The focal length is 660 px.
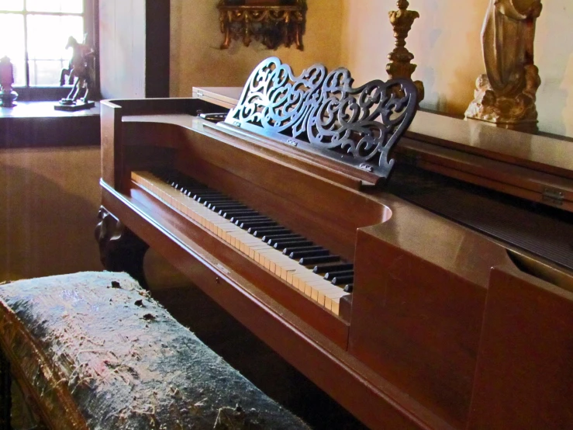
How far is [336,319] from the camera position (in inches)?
52.4

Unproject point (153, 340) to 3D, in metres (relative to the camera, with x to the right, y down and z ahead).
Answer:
(-0.29, 0.28, 1.46)

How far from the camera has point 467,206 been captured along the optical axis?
151 centimetres

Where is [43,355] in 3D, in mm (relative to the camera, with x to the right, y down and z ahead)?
(-557, 322, 1504)

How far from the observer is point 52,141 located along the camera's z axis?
10.5 feet

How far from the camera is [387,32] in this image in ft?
10.1

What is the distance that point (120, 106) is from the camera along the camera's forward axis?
2.50 m

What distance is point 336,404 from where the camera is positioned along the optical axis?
6.81ft

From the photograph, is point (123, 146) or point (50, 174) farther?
point (50, 174)

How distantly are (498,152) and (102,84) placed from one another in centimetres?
271

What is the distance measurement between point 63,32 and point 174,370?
107 inches

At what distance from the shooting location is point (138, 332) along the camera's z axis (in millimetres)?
1500

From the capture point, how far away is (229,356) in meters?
2.42

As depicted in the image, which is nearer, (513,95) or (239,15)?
(513,95)

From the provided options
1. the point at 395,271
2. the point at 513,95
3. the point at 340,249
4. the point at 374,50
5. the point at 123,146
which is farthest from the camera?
the point at 374,50

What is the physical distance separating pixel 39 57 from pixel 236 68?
107 centimetres

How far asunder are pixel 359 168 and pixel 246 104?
2.33 feet

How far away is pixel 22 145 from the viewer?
3117 millimetres

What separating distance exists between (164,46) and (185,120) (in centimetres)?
84

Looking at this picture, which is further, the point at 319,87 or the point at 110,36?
the point at 110,36

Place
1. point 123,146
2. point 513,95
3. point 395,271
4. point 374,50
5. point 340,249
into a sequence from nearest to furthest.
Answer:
point 395,271 → point 340,249 → point 513,95 → point 123,146 → point 374,50

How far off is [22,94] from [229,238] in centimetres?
230

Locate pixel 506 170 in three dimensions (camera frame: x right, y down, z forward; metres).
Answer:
(0.47, -0.10, 1.41)
